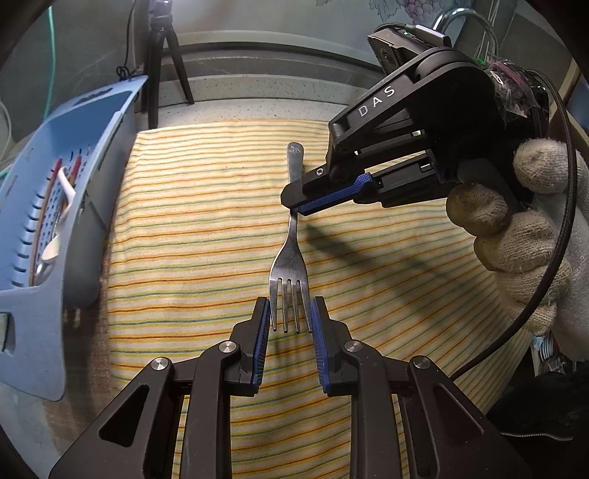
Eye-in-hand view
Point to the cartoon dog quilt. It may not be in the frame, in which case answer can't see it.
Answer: can't see it
Compared to the spot at pixel (339, 128), how much farther from the lens is the spot at pixel (346, 299) in m?
Answer: The spot at pixel (346, 299) sits deeper in the scene than the spot at pixel (339, 128), by 0.056 m.
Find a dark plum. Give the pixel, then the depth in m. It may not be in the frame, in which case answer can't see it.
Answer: can't see it
0.32 m: is the steel fork @ (291, 254) farther than that from the camera? Write 1 for yes and 0 for no. It may not be in the frame, in which case answer can't see it.
Answer: 0
how far away is the striped cloth @ (206, 228) from the camera in this shot
Measure in m. It may not be in the frame, in which case answer can't see it.
Answer: The distance between the camera and the striped cloth @ (206, 228) comes out to 0.160 m.
Estimate the distance from the camera to the spot at pixel (360, 81). Measure in m.
Answer: The depth of the spot at pixel (360, 81) is 0.381 m.
